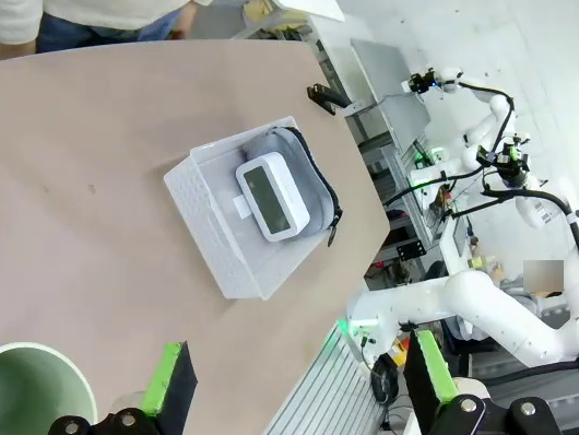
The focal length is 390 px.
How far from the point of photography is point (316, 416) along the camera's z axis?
848 millimetres

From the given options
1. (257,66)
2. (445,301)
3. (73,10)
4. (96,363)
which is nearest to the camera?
(96,363)

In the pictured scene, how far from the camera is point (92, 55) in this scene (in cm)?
46.4

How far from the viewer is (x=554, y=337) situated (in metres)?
0.744

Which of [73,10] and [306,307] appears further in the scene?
[306,307]

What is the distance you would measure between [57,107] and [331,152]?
68.6cm

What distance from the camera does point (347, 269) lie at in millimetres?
867

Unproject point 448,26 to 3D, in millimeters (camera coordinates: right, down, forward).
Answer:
(1211, -1460, 2611)

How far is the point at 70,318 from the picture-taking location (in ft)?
1.164

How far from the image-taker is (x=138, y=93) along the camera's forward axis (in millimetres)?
518

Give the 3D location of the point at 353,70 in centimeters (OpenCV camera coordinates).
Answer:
(33.8, -77.6, 197.0)

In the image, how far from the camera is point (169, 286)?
474 millimetres

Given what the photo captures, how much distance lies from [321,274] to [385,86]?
1.592m

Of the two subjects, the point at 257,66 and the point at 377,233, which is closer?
the point at 257,66

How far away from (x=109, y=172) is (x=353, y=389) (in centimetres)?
86.3

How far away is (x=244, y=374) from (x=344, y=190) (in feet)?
1.858

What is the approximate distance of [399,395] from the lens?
1.166 metres

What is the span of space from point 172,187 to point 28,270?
22.8cm

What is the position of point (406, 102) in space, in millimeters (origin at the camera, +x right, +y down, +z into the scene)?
(733, -724, 2328)

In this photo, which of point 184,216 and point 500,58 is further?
point 500,58

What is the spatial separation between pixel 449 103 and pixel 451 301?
2.534 m

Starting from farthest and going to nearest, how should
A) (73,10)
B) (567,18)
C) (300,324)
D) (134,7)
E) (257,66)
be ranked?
(567,18) → (257,66) → (300,324) → (134,7) → (73,10)

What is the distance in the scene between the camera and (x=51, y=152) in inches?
15.24
